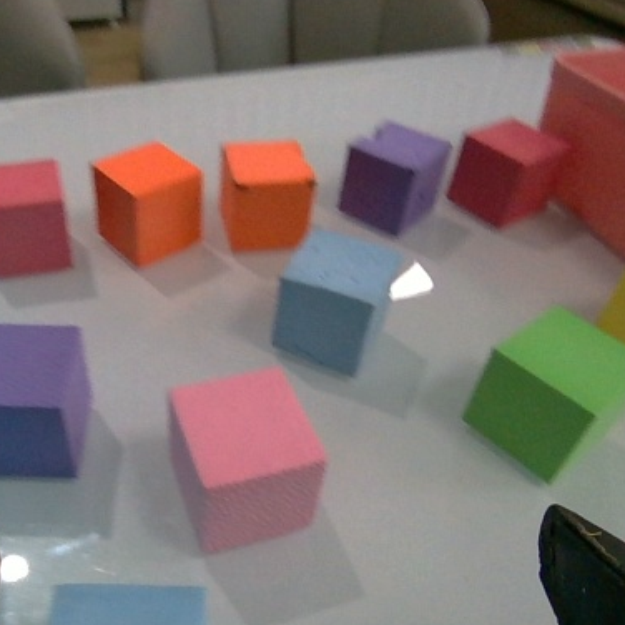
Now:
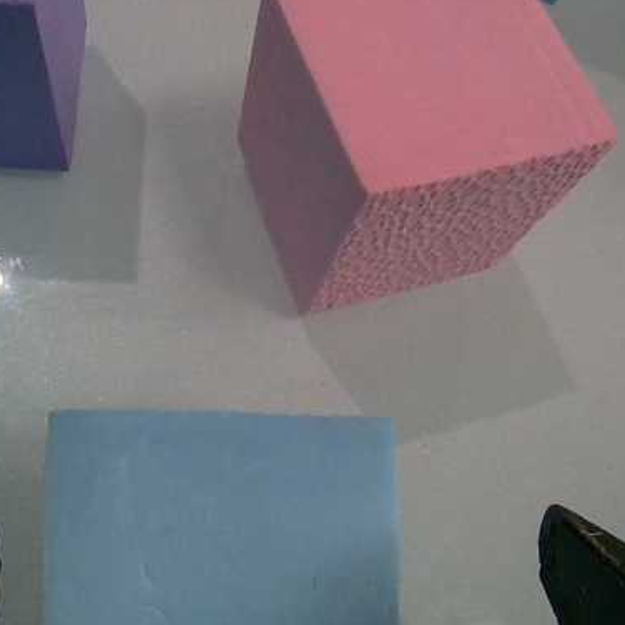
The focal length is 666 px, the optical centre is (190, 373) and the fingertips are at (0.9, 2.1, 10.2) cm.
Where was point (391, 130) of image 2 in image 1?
[217, 458]
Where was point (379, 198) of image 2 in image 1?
[212, 490]
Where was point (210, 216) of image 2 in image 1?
[155, 500]
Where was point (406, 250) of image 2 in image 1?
[244, 516]
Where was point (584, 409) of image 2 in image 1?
[370, 607]
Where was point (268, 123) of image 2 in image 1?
[176, 452]
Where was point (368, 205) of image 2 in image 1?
[208, 494]
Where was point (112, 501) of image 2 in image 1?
out of view
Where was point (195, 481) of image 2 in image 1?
[110, 618]
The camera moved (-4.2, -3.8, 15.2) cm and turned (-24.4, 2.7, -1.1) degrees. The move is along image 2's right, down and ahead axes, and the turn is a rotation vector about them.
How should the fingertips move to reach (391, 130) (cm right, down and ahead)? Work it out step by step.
In image 1: (217, 458)
Lens distortion: small
Without the rotation = (217, 458) rotated by (24.4, -2.7, 1.1) degrees = (187, 168)
Disparity in x = 187 - 391 = -204 px
Pixels from centre = 187 - 190 = -3 px
Depth = (focal length * move right - pixels from centre * move ahead) / disparity = (666 * (-4.2) - (-3) * 15.2) / (-204) = (-2797.2 - (-45.6)) / (-204) = -2751.6 / (-204) = 13.5 cm
Right of the camera = (x - centre x) * depth / focal length = (391 - 190) * 13.5 / 666 = 4.1 cm
Down from the camera = (y - centre y) * depth / focal length = (130 - 373) * 13.5 / 666 = -4.9 cm
From the fingertips = (right, down, depth) - fingertips = (4.1, -4.9, 13.5) - (0.9, 2.1, 10.2) = (3.2, -7.0, 3.3) cm
Between the fingers? no
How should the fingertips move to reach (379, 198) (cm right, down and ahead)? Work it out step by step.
In image 1: (212, 490)
Lens distortion: small
Without the rotation = (212, 490) rotated by (24.4, -2.7, 1.1) degrees = (181, 202)
Disparity in x = 181 - 379 = -198 px
Pixels from centre = 181 - 190 = -9 px
Depth = (focal length * move right - pixels from centre * move ahead) / disparity = (666 * (-4.2) - (-9) * 15.2) / (-198) = (-2797.2 - (-136.8)) / (-198) = -2660.4 / (-198) = 13.4 cm
Right of the camera = (x - centre x) * depth / focal length = (379 - 190) * 13.4 / 666 = 3.8 cm
Down from the camera = (y - centre y) * depth / focal length = (198 - 373) * 13.4 / 666 = -3.5 cm
From the fingertips = (right, down, depth) - fingertips = (3.8, -3.5, 13.4) - (0.9, 2.1, 10.2) = (2.9, -5.6, 3.2) cm
Between the fingers? no
